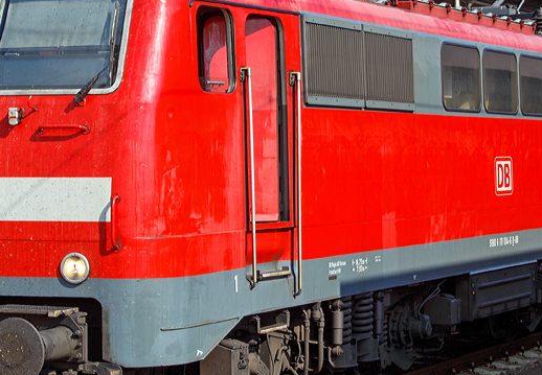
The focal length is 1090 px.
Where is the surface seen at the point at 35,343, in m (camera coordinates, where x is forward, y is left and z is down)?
(6.51, 1.40, 0.92)

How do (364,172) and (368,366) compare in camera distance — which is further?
(368,366)

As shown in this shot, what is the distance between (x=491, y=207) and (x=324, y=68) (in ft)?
11.0

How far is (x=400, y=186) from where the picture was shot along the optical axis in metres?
9.53

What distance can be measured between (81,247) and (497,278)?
5.78m

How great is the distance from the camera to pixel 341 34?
343 inches

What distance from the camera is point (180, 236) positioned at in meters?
7.07

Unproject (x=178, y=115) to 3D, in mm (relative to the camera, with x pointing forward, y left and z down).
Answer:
(7138, 606, -473)

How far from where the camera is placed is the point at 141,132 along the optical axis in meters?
6.91

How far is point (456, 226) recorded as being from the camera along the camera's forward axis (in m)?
10.5

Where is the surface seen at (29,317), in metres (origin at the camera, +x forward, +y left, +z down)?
(6.92, 1.52, 0.82)

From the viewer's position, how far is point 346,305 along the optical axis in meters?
9.18

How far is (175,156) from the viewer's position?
7.08 m

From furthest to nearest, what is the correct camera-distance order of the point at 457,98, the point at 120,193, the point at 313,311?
the point at 457,98, the point at 313,311, the point at 120,193

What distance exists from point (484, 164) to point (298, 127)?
341cm

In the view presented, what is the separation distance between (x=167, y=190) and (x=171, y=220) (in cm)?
20

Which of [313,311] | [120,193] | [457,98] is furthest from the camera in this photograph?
[457,98]

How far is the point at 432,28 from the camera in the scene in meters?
10.1

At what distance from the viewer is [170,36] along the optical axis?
23.5ft

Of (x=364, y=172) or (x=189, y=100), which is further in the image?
(x=364, y=172)

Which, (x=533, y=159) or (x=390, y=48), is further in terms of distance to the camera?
(x=533, y=159)

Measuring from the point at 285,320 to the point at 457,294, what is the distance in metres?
3.39

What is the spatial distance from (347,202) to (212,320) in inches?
75.8
